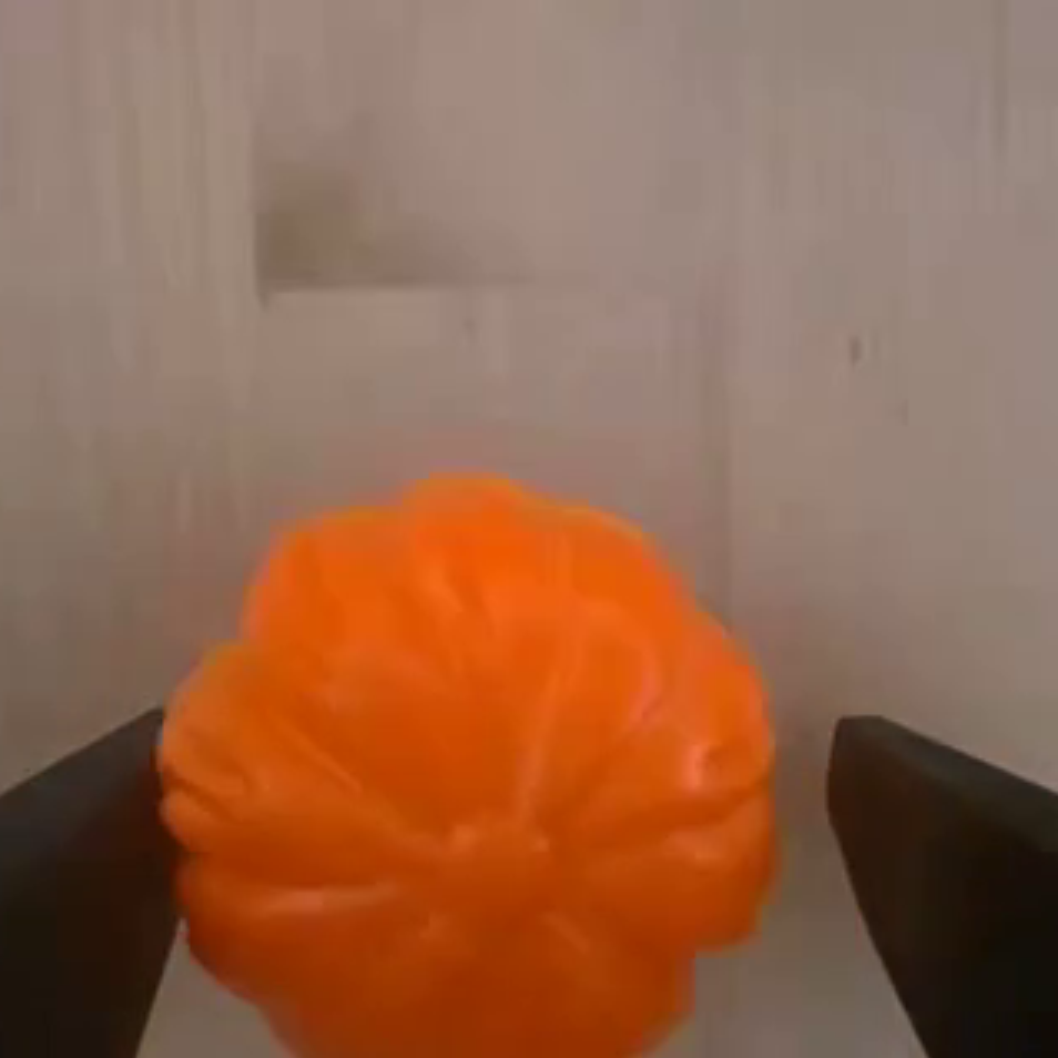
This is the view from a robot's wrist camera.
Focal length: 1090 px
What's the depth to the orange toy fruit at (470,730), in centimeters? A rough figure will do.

8 centimeters

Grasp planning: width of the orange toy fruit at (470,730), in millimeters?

47 millimeters

